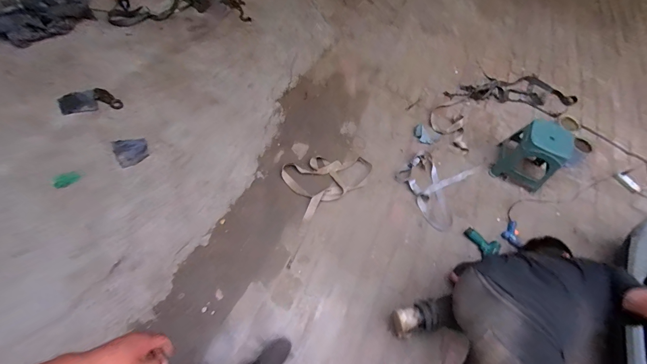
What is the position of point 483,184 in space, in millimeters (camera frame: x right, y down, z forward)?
(1013, 17, 1887)

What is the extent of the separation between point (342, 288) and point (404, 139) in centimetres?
107.4

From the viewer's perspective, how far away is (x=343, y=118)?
2110 millimetres

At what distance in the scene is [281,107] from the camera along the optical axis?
2.098 m

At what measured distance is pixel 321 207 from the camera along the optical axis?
169.4 centimetres

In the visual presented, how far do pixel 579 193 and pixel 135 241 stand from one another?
2.617 meters

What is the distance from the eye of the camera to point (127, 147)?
1707 mm

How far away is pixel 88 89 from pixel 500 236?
8.740 feet

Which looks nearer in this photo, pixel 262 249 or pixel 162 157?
pixel 262 249

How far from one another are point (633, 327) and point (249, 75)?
2.443 m

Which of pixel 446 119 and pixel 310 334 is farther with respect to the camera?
pixel 446 119

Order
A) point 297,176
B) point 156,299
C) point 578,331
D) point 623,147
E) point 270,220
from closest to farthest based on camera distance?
point 578,331 < point 156,299 < point 270,220 < point 297,176 < point 623,147

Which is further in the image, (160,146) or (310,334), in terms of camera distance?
(160,146)

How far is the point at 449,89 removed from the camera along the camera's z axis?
7.343 feet

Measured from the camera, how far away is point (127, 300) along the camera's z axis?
1360mm

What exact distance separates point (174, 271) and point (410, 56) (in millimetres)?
2329

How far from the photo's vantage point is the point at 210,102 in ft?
6.693

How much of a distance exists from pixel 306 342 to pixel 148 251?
87.6 centimetres

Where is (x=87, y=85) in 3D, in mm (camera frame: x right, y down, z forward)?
(-1495, -612, 1887)

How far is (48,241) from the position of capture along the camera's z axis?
1355 millimetres

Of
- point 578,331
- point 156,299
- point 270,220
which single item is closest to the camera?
point 578,331

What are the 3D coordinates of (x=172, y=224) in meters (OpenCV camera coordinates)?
(-0.777, 0.220, 1.529)

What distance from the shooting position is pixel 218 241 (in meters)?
1.550
